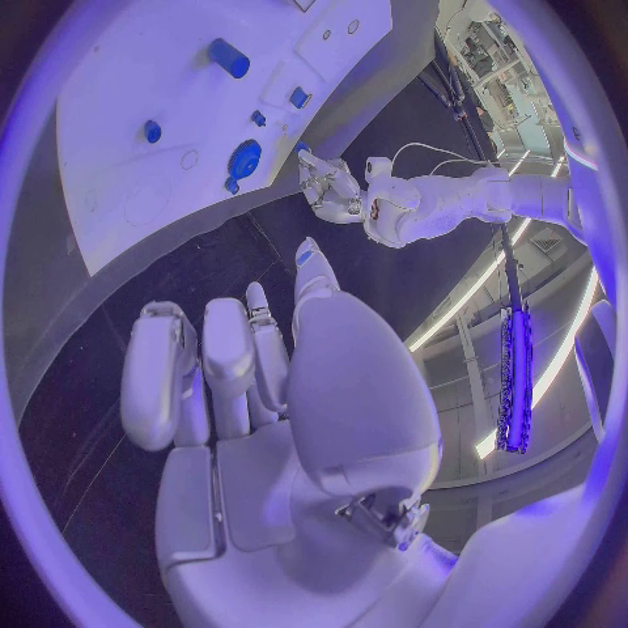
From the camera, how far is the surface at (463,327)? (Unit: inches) 75.6in.
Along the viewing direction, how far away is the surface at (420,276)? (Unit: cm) 103.1cm.
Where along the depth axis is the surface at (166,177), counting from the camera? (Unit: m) 0.137m.
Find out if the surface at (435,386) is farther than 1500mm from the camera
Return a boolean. True
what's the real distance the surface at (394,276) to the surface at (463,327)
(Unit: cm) 189.8cm.
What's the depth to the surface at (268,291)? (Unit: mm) 938mm.
